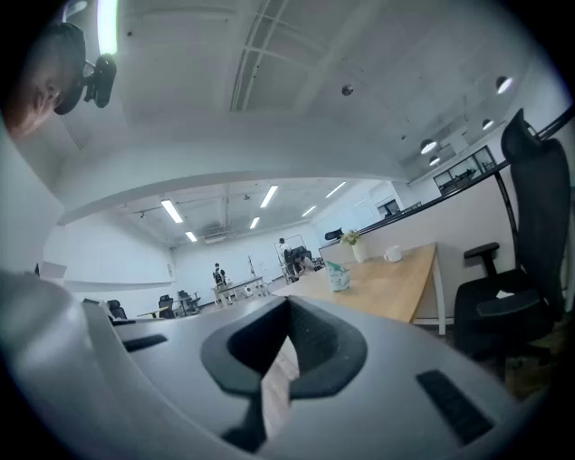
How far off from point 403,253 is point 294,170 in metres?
1.657

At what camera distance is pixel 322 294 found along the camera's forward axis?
77.3 centimetres

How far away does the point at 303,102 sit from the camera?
2.010 m

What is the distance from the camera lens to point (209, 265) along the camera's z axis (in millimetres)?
5181

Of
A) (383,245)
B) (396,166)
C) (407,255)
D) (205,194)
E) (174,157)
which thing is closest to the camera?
(407,255)

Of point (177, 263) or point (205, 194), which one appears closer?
point (205, 194)

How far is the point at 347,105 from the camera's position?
85.38 inches

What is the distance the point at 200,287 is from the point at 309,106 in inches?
269.91

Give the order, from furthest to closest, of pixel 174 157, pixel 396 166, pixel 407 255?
pixel 396 166 → pixel 174 157 → pixel 407 255

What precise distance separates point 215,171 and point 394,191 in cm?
553.7

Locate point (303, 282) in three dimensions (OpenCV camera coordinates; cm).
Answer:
(15.5, 50.5, 124.5)

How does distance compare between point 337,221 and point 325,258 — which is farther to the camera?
point 337,221

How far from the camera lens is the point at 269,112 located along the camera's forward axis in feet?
6.592

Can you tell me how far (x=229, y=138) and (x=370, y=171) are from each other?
10.512 feet

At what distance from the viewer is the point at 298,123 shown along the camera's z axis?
227.5 centimetres

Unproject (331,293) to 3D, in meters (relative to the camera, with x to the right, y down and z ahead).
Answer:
(0.259, 0.375, 0.737)

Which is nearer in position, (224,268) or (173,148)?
(173,148)

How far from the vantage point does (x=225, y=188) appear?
3617mm

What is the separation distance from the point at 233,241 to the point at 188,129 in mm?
4947

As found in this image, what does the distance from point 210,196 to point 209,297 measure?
4.108 m

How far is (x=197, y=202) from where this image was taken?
3.629m

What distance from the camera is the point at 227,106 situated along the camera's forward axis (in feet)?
5.035

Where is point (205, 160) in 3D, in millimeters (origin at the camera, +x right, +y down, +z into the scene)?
(-947, -793, 1320)
